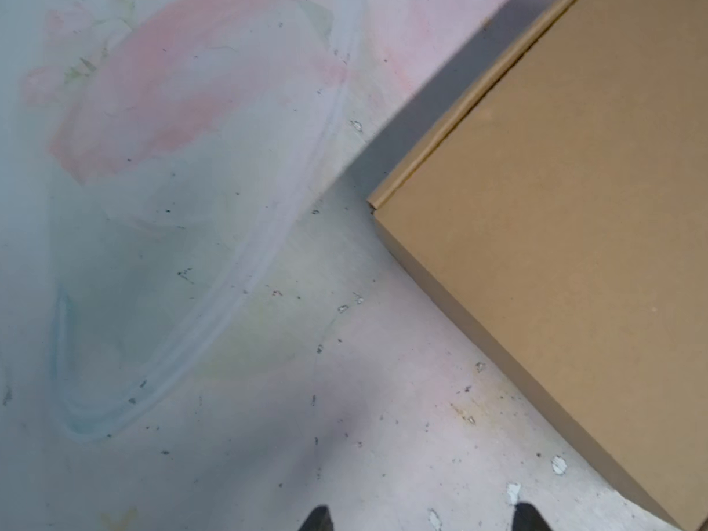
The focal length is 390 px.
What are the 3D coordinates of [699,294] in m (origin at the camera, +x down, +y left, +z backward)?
(0.009, -0.115, -0.112)

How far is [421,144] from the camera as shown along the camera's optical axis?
144 millimetres

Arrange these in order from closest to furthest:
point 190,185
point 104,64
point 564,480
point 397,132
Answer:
point 564,480 → point 397,132 → point 190,185 → point 104,64

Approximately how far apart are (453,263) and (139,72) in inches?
8.35

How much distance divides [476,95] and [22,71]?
0.261 metres

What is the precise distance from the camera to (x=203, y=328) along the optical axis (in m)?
0.208

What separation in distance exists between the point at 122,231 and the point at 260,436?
0.408 feet

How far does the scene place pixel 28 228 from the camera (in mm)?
242

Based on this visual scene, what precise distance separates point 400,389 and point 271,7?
206 mm

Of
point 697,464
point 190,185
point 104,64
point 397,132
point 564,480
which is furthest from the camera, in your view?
point 104,64

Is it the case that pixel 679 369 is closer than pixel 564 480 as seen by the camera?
Yes

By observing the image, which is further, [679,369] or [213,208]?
[213,208]

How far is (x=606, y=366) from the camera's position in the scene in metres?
0.115

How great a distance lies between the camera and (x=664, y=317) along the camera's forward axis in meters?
0.113

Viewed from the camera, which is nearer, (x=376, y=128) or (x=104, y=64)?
(x=376, y=128)

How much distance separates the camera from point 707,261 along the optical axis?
0.372 feet

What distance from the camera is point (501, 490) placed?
160mm

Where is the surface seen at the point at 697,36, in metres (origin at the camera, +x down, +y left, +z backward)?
(-0.079, -0.125, -0.129)

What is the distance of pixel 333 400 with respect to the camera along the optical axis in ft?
0.609

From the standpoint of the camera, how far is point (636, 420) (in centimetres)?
10.9

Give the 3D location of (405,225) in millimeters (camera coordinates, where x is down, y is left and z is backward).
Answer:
(-13, -19, -139)

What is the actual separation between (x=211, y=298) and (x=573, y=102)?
18.2 cm

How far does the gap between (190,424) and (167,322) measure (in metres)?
0.049
